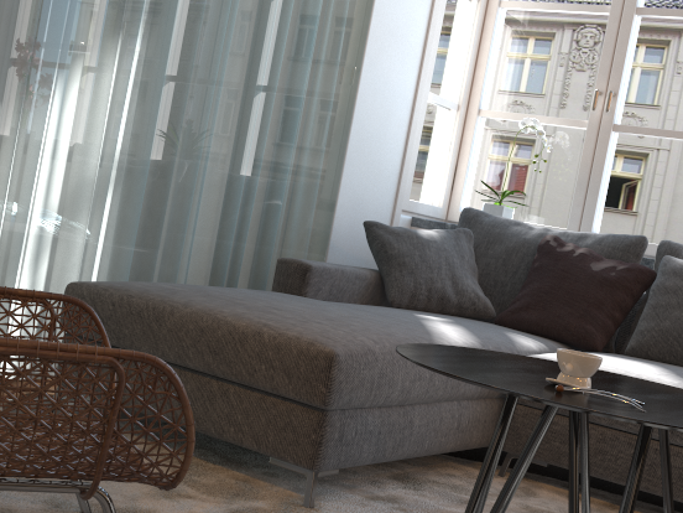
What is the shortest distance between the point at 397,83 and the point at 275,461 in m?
2.44

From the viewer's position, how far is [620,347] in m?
4.22

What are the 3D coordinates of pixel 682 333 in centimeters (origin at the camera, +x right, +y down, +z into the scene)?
(119, 27, 379)

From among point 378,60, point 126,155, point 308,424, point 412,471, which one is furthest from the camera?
point 378,60

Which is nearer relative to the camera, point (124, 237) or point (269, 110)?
point (124, 237)

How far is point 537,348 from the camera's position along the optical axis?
3737mm

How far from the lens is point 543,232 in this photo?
14.6 feet

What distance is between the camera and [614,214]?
62.7 metres

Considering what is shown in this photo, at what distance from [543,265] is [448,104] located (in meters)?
1.29

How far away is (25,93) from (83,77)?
221mm

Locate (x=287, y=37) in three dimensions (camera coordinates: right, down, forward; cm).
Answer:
(-20, -82, 412)

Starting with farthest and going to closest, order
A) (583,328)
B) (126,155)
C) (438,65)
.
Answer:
1. (438,65)
2. (583,328)
3. (126,155)

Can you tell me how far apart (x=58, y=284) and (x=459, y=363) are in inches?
65.0

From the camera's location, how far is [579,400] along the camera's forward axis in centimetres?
194

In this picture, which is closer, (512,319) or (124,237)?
(124,237)

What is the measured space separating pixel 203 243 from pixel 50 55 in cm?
94

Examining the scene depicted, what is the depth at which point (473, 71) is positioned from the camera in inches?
209

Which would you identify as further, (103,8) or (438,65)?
(438,65)

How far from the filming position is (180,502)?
2.51 metres

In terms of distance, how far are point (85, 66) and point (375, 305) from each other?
58.3 inches

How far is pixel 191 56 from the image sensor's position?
146 inches

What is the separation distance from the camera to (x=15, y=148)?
319cm

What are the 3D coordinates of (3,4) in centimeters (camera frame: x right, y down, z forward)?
(-94, -70, 308)
